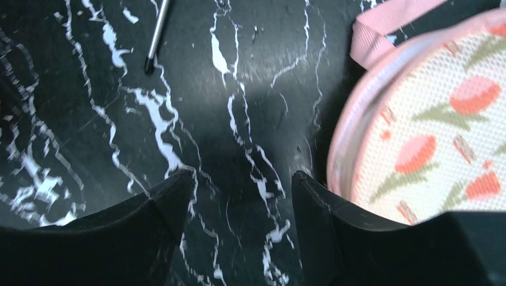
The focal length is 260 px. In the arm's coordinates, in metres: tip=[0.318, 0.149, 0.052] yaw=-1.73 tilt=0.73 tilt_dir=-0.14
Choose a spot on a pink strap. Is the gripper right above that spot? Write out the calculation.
Pink strap: at (378, 22)
Spot straight below the gripper: (242, 161)
Gap right in the picture: about 0.092 m
Gap up in the picture: about 0.096 m
Picture right, in the arm's axes = (cos(yaw), sin(yaw)) = (cos(-1.73), sin(-1.73)) = (-0.159, -0.987)
Picture up, in the arm's axes = (-sin(yaw), cos(yaw)) = (0.987, -0.159)
Move = gap right * picture right + gap up * picture up = 0.092 * (-0.159, -0.987) + 0.096 * (0.987, -0.159) = (0.080, -0.106) m
Goal = tip + move = (0.318, 0.149) + (0.080, -0.106) = (0.398, 0.043) m
Length of the move = sqrt(0.080^2 + (-0.106)^2) = 0.133 m
Lined up (within 0.02 m)? 0.133 >= 0.02, so no
